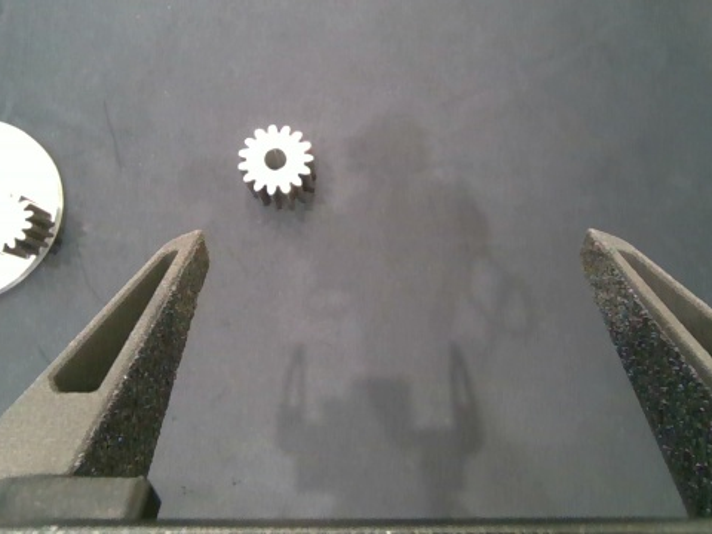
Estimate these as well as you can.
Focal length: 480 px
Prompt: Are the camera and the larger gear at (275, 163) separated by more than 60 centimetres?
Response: No

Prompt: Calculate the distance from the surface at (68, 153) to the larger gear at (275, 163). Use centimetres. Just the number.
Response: 16.2

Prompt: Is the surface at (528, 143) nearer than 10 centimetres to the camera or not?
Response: No

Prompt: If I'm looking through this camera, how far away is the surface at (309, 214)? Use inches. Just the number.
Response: 13.8

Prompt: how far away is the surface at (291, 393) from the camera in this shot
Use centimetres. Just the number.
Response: 32.5

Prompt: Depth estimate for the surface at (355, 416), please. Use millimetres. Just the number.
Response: 322

